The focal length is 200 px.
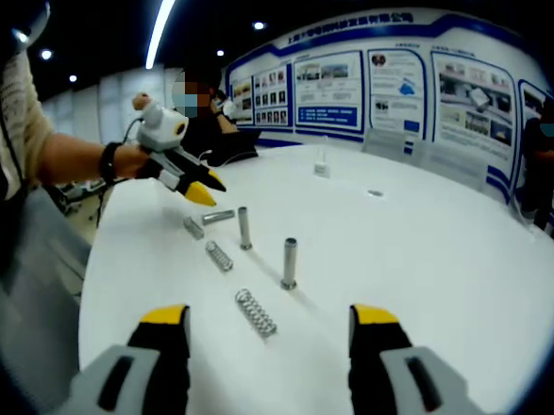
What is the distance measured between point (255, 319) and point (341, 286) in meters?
0.098

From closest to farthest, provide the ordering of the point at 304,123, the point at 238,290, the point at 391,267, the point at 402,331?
the point at 402,331
the point at 238,290
the point at 391,267
the point at 304,123

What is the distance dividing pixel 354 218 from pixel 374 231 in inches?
1.90

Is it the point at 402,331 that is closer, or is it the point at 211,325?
the point at 402,331

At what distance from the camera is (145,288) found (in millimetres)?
180

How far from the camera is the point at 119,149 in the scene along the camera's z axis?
9.59 inches

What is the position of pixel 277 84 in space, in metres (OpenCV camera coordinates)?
(0.016, -2.070, 2.880)

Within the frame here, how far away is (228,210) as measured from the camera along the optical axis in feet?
1.108

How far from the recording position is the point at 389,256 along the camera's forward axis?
0.767 feet

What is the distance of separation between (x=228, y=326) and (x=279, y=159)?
680 millimetres

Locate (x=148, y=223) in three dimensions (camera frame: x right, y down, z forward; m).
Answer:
(-0.242, 0.028, 0.318)

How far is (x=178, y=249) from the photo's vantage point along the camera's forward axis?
252 mm

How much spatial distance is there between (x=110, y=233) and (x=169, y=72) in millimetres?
4490

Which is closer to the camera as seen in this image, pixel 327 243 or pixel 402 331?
pixel 402 331

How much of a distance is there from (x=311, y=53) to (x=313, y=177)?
2636 millimetres

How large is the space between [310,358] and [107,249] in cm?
33.4

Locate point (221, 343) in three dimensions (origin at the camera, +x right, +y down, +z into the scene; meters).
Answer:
(-0.046, 0.114, 0.133)

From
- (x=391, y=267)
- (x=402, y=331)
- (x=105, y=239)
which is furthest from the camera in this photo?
(x=105, y=239)

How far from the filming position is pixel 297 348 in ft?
0.431

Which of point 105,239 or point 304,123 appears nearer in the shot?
point 105,239

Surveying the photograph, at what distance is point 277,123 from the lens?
10.513 feet

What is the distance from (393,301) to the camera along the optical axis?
16.5 cm

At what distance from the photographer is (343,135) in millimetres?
2291
